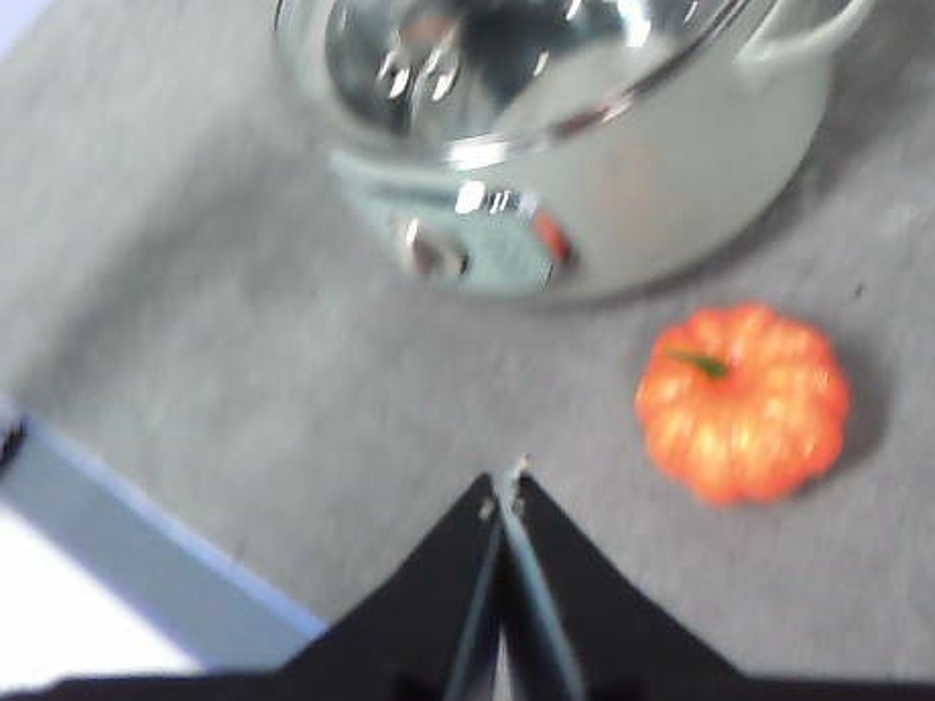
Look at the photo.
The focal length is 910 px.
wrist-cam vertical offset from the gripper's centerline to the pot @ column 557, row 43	Up 0.029 m.
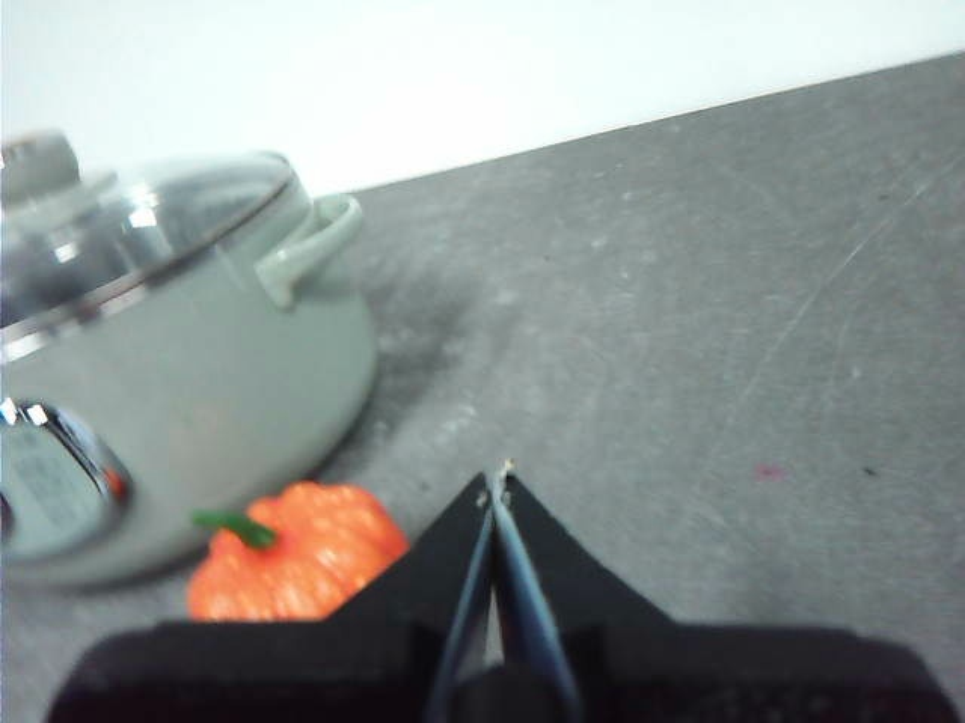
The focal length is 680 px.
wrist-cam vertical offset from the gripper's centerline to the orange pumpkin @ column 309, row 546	Down 0.080 m.
